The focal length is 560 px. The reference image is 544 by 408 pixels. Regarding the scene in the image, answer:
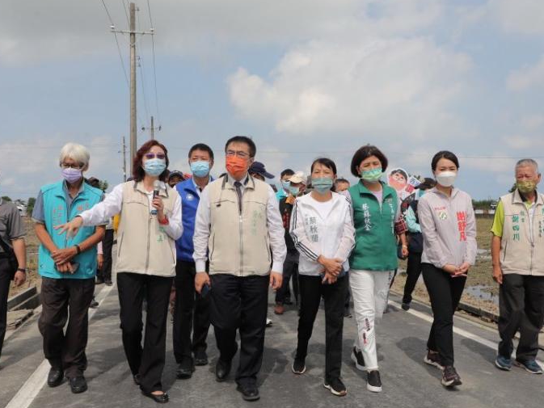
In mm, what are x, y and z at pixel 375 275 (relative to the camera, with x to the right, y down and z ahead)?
(932, 642, 4998)

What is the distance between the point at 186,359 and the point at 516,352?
327 cm

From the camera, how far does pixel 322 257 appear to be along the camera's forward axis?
4.69 metres

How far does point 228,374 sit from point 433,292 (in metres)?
2.06

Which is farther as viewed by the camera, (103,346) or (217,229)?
(103,346)

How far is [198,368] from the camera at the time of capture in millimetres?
5472

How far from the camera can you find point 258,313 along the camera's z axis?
4.72 metres

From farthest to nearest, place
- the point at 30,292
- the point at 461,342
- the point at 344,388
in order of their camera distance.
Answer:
the point at 30,292, the point at 461,342, the point at 344,388

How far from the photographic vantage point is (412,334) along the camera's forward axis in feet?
22.4

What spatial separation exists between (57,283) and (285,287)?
470 cm

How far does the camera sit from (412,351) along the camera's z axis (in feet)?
19.8

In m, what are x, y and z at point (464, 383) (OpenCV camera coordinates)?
(1.71, 1.60, 4.91)

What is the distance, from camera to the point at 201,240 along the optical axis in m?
4.79

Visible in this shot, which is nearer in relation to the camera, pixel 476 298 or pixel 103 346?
pixel 103 346

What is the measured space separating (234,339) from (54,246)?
69.3 inches

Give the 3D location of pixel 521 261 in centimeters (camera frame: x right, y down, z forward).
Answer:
(241, 55, 535)

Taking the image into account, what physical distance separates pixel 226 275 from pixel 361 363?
70.7 inches

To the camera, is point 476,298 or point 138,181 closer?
point 138,181

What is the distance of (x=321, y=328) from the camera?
7.27 m

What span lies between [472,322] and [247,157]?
4.60m

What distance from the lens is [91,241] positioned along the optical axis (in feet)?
16.0

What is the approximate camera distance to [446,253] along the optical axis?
5066mm

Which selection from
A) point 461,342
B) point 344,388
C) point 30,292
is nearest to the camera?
point 344,388
